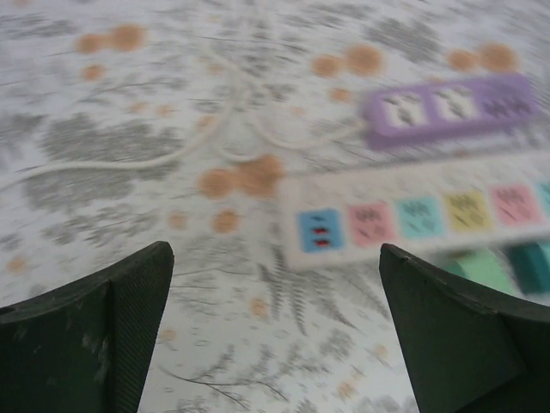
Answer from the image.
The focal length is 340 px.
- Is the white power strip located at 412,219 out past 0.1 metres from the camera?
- yes
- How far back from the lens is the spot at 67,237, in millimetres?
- It's 307 millimetres away.
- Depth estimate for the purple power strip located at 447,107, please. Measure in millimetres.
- 311 millimetres, roughly.
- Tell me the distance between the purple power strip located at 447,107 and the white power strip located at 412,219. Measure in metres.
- Just about 0.117 metres.
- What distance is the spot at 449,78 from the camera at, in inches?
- Around 14.0 inches.
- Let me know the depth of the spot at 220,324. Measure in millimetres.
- It's about 285 millimetres away.
